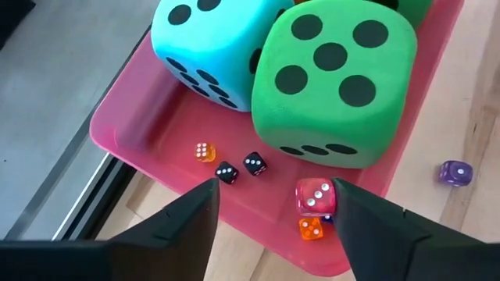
To center on the small red die @ 315,191, the arm must translate right.
Compared with the fingertips, the tiny purple die @ 455,172 sits off to the side by 12 centimeters to the right.
The arm's lateral step to align the jaws with the pink tray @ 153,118 is 10 centimeters to the left.
